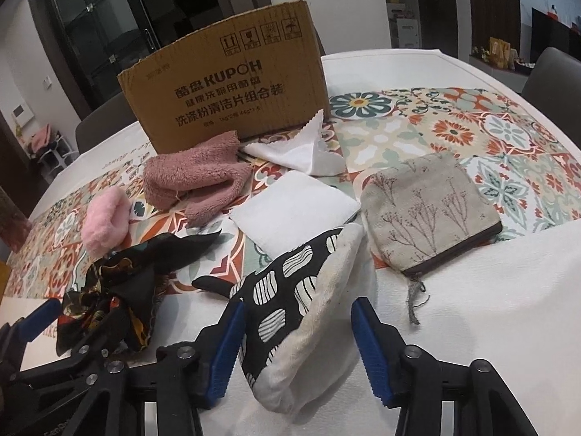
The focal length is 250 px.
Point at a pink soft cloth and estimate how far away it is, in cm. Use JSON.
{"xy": [207, 170], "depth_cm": 21.7}
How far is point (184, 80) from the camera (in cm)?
21.7
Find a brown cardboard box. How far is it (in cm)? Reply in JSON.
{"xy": [250, 74], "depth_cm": 22.4}
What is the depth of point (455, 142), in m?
0.216
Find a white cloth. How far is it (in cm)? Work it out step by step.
Position in the image: (297, 207)
Edge pixels: (252, 240), (331, 187)
Span in pixels = √((331 − 252)² + (240 − 187)²) = 95 px
True span ≈ 7.7 cm
Distance = focal length × true span / span in pixels = 250 × 7.7 / 95 = 20.3 cm
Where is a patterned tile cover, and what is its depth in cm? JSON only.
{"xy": [361, 132], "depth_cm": 25.5}
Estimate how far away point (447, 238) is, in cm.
14.5
